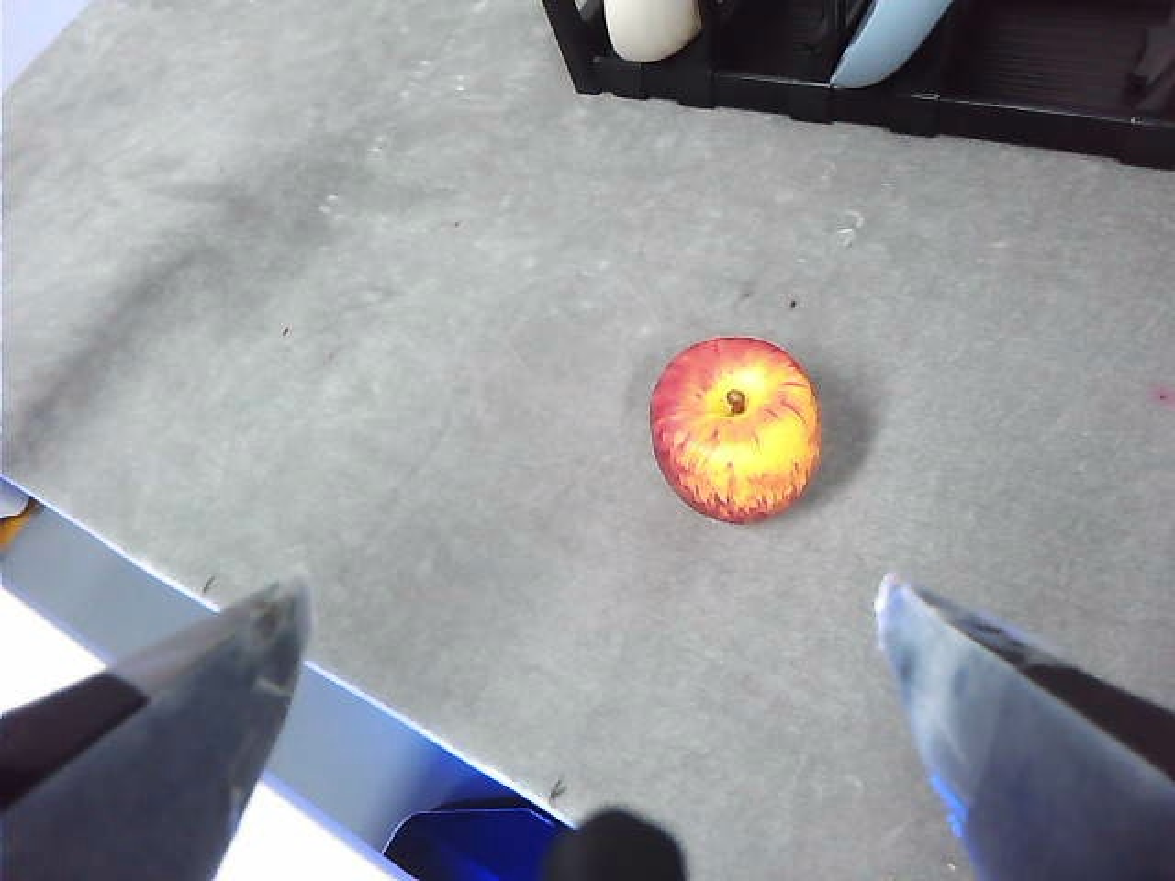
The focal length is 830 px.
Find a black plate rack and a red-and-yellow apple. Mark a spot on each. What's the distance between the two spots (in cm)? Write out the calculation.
Black plate rack: pixel (957, 83), depth ≈ 42.9 cm
Red-and-yellow apple: pixel (737, 426), depth ≈ 31.5 cm
Offset across the image ≈ 22.2 cm
Depth offset = 42.9 − 31.5 = 11.4 cm
Distance = √(offset across the image² + depth offset²) = √(22.2² + 11.4²) = 25.0 cm
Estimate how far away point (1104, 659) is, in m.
0.301
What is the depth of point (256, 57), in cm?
66.0
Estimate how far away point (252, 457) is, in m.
0.462
